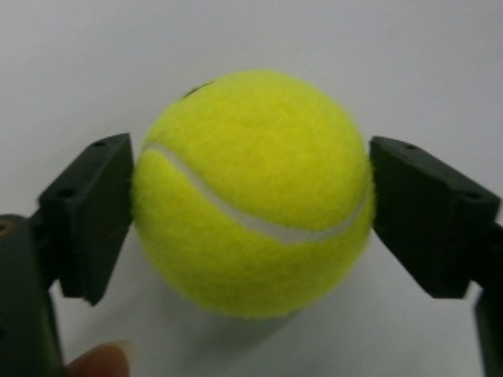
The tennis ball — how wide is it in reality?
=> Roughly 6.5 cm.
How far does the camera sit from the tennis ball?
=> Roughly 7.9 cm.
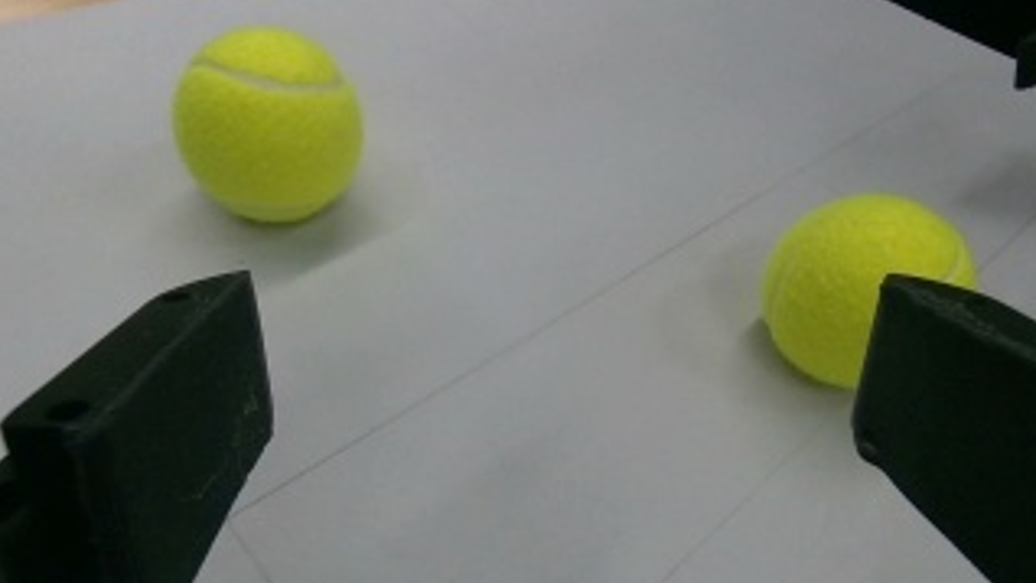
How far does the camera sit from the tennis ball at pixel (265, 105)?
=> Roughly 23.0 cm.
